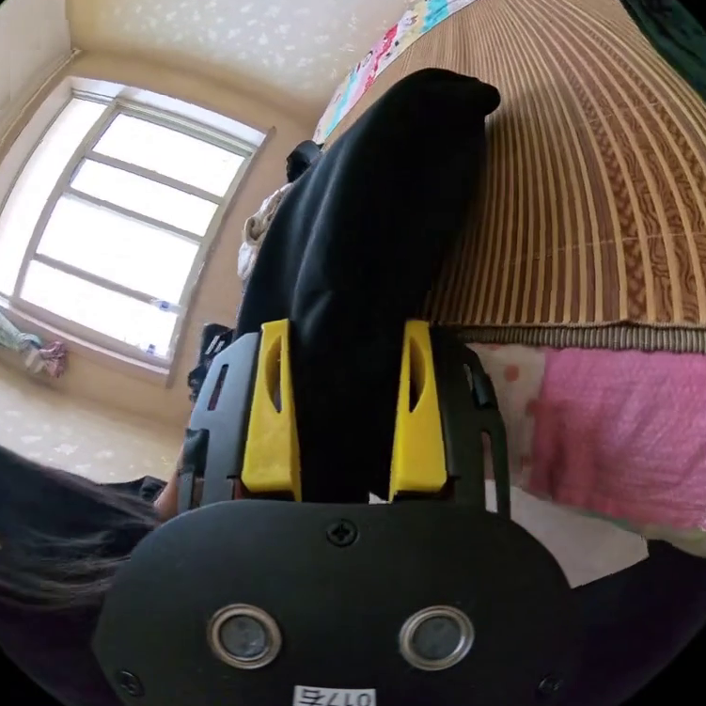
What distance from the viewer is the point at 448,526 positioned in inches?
1.89

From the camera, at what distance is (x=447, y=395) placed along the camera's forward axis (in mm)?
83

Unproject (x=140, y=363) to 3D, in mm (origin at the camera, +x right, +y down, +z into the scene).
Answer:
(-1353, 94, 1363)

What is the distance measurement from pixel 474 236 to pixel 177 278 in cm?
188.3

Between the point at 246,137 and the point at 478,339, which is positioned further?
the point at 246,137

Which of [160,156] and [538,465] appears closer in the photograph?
[538,465]

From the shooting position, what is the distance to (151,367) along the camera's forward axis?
1402 millimetres

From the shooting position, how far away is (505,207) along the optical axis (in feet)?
0.48

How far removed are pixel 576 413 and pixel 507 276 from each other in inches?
3.41

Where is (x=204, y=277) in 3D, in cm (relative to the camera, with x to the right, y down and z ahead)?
(-93.7, -45.9, 145.9)

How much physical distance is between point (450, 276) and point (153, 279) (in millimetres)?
1923

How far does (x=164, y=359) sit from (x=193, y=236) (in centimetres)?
84.4

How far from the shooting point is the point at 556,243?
4.45 inches

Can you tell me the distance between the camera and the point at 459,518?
0.05 meters

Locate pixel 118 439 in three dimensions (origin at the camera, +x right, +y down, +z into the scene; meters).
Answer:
(-1.229, 0.491, 1.031)

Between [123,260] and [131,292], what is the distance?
9.28 inches

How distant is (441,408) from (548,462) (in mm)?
81

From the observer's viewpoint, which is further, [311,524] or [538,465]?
[538,465]

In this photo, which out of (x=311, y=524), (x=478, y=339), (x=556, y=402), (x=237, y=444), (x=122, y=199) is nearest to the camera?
(x=311, y=524)

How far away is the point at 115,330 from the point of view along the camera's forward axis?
1.33 metres

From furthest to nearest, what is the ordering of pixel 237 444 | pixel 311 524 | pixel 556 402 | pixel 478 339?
pixel 478 339 → pixel 556 402 → pixel 237 444 → pixel 311 524

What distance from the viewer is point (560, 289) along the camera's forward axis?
0.11 m

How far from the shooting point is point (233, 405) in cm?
7.8
